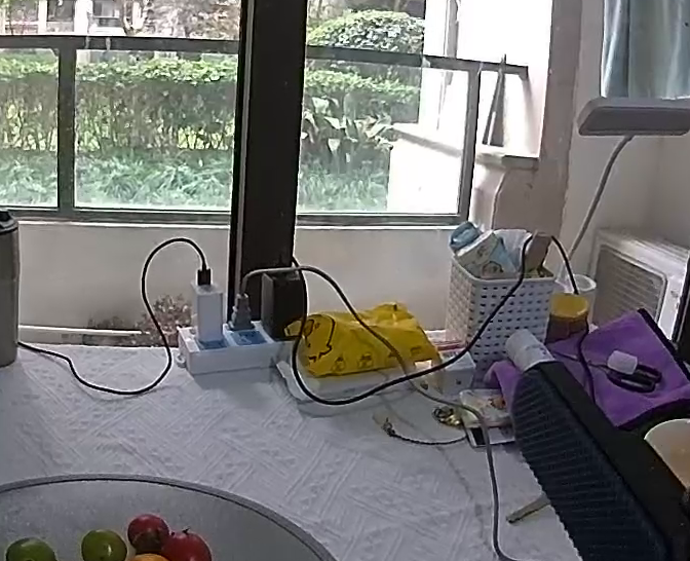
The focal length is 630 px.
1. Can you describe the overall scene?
A table with a white patterned cloth stands by a window that looks out on green hedges. On it are a power strip with plugs and cables, a crinkled bag, a woven-look basket of items, a purple cloth and a dark ridged object. Some small round fruits sit on a large round surface at the bottom left.
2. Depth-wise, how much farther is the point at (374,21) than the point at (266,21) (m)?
Looks like 1.40 m.
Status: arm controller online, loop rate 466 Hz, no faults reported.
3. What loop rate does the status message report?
The reported loop rate is 466 Hz.
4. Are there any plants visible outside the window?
Yes, there are green hedges and other plants outside the window.
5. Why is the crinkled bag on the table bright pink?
The crinkled bag is actually yellow, not pink.
